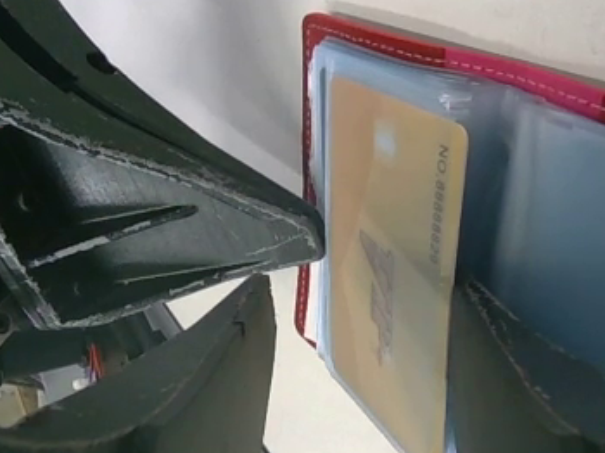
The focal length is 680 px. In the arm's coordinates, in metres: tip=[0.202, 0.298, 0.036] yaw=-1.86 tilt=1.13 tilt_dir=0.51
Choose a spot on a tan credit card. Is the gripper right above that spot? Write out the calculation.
Tan credit card: at (394, 159)
Spot straight below the gripper: (393, 280)
Error right in the picture ≈ 0.004 m
Error up in the picture ≈ 0.027 m
Picture right, in the arm's axes = (cos(yaw), sin(yaw)) = (cos(-1.86), sin(-1.86)) = (-0.285, -0.958)
Picture up, in the arm's axes = (-sin(yaw), cos(yaw)) = (0.958, -0.285)
Move = error right · picture right + error up · picture up = 0.004 · (-0.285, -0.958) + 0.027 · (0.958, -0.285) = (0.025, -0.012) m
Target = tip + move = (0.202, 0.298) + (0.025, -0.012) = (0.227, 0.286) m
Length of the move = √(0.025² + (-0.012)²) = 0.028 m
Lined up (within 0.02 m)? 0.028 ≥ 0.02, so no
